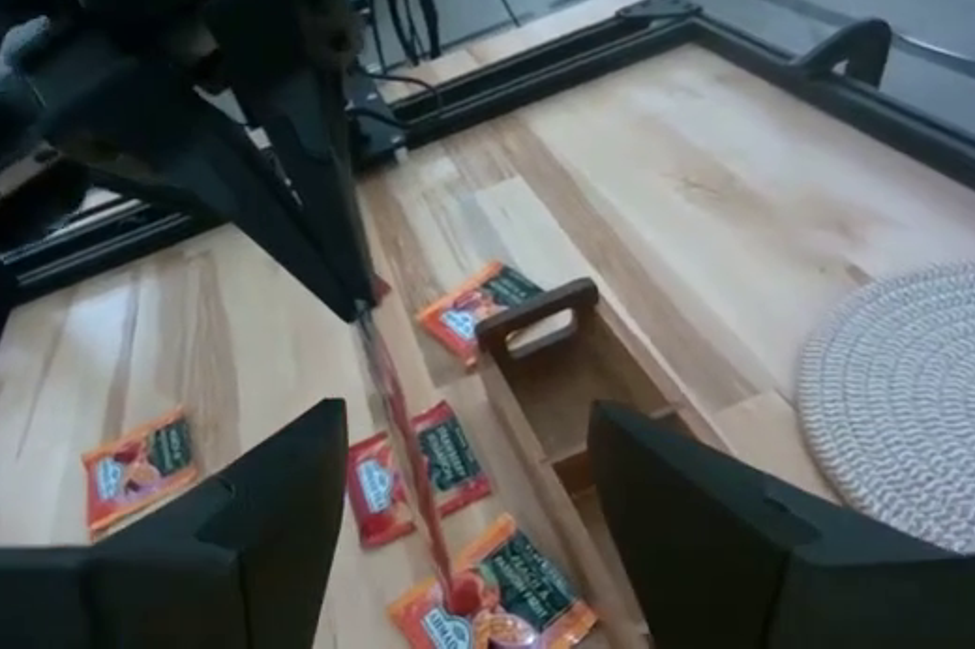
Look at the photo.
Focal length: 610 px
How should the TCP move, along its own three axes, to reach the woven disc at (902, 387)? Right: 23.3 cm / down: 8.2 cm / forward: 17.1 cm
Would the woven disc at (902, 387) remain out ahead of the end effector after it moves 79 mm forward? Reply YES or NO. YES
